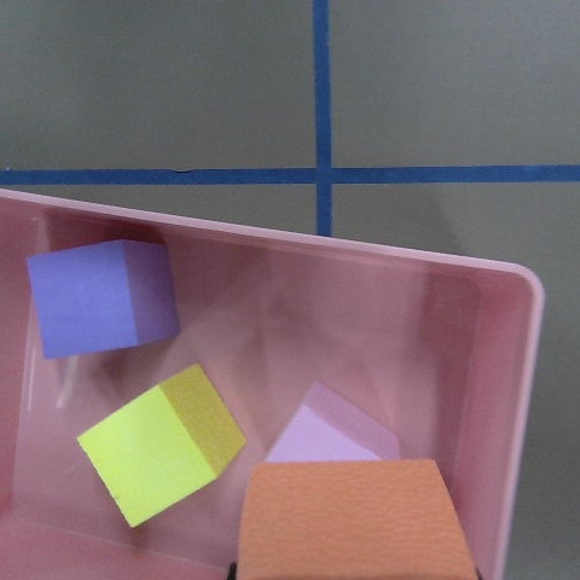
Moving the orange block at (324,520) and the purple block at (104,296) only sideways so that one eclipses the other as seen from the camera, which gets eclipsed, the purple block at (104,296) or the orange block at (324,520)? the purple block
If the screen darkens row by row starting at the top, which of the orange block at (324,520) or the purple block at (104,296) goes dark first? the purple block
With focus locked on the orange block at (324,520), does the purple block at (104,296) sit behind the focus or in front of the focus? behind the focus
If one person said the orange block at (324,520) is left of the purple block at (104,296) and another said the purple block at (104,296) is left of the orange block at (324,520), which claim would be wrong, the first claim or the second claim? the first claim
Copying the photo's arrangement of the purple block at (104,296) and the orange block at (324,520) onto a shelf, which side would the orange block at (324,520) occupy, left or right? right
